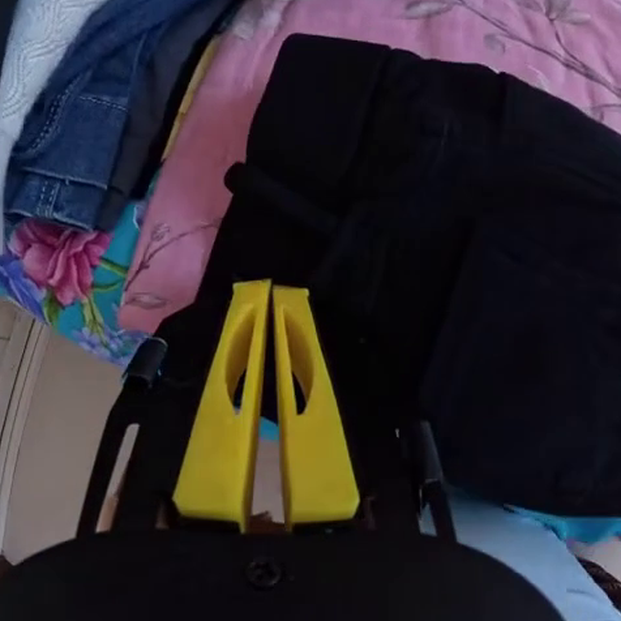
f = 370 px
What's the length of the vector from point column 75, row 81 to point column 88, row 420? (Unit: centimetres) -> A straight line from point column 75, row 81 to point column 88, row 420 would be 103.9 centimeters long.
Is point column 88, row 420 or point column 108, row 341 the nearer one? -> Looking at point column 88, row 420 and point column 108, row 341, the camera sits closer to point column 108, row 341.
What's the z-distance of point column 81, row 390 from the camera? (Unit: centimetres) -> The range from the camera to point column 81, row 390 is 97.2 centimeters.
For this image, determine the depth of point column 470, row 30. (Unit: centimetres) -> The picture puts point column 470, row 30 at a depth of 21.2 centimeters.
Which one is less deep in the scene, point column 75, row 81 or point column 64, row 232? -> Of point column 75, row 81 and point column 64, row 232, the one in front from the camera's view is point column 75, row 81.
